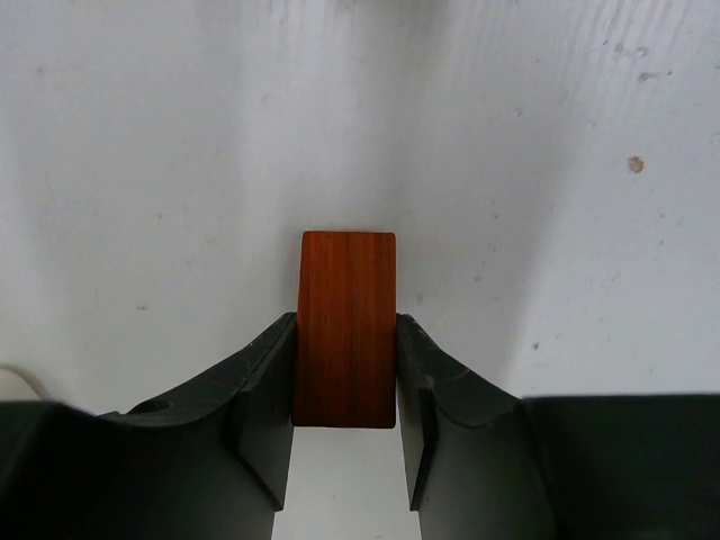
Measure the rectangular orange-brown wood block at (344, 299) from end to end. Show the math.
True span ≈ 5.7 cm
Edge pixels: (344, 232), (344, 426)
Span in the image = 426 - 232 = 194 px
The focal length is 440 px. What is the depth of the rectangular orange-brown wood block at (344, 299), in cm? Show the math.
Depth = focal length · true span / span in the image = 440 · 5.7 / 194 = 12.9 cm
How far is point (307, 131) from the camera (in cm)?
12.9
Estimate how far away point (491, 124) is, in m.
0.127
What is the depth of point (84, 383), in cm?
18.1
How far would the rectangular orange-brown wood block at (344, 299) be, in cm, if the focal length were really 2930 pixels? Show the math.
Depth = focal length · true span / span in the image = 2930 · 5.7 / 194 = 86.1 cm
